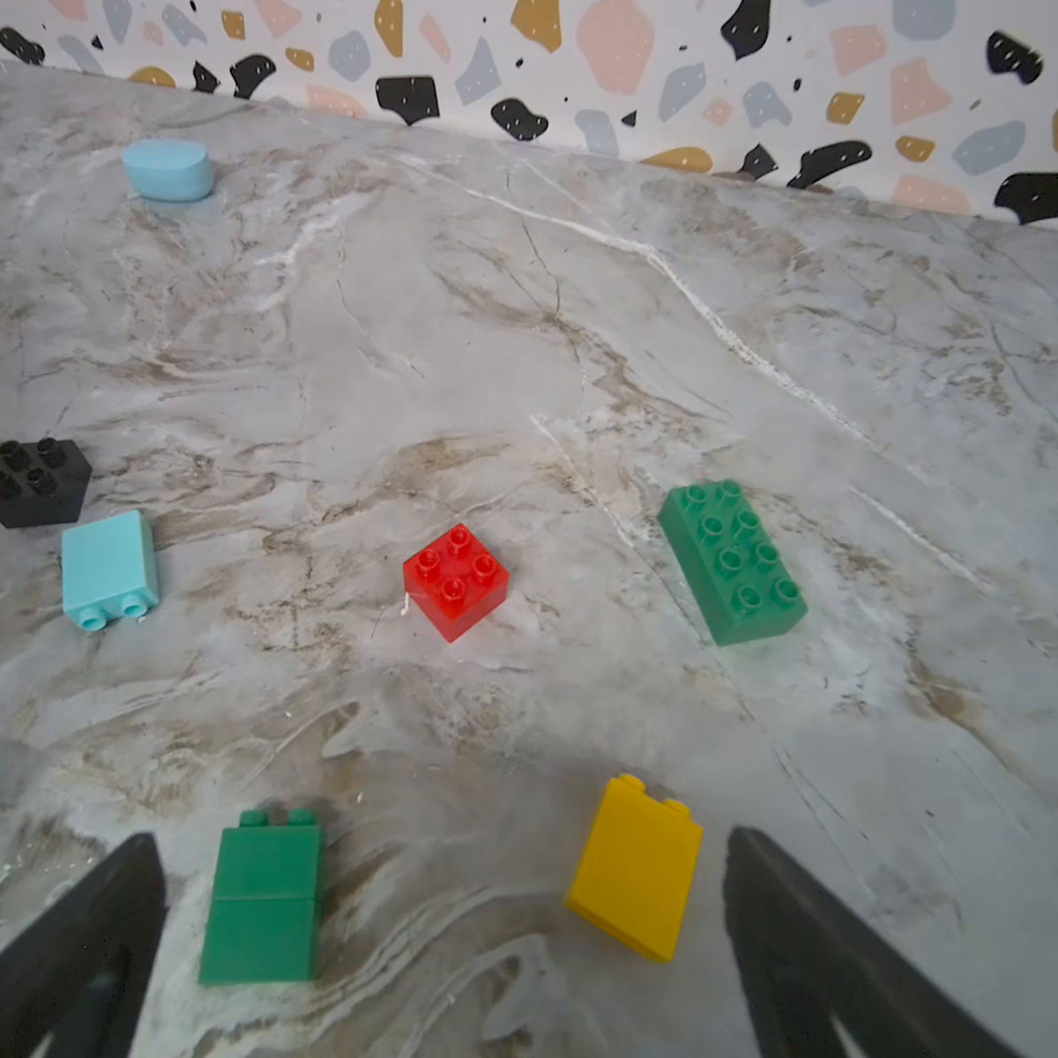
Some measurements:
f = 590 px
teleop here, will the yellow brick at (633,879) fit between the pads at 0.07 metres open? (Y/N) Y
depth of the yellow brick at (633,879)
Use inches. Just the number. 7.2
